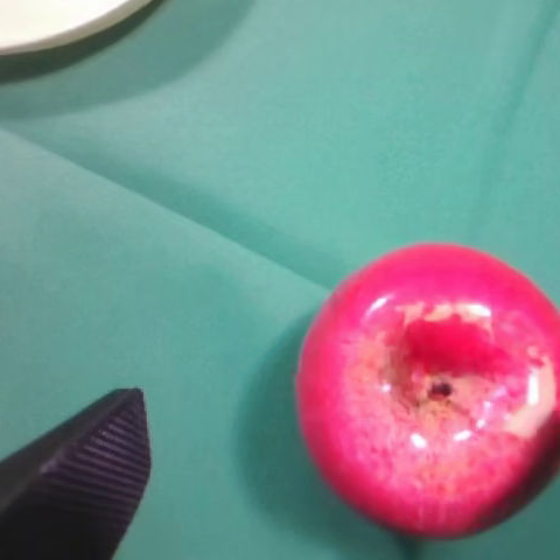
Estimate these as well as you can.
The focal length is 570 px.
The dark red apple seen at column 440, row 384 is roughly 3in across.
The camera sees the dark red apple seen at column 440, row 384 at a depth of 6in.
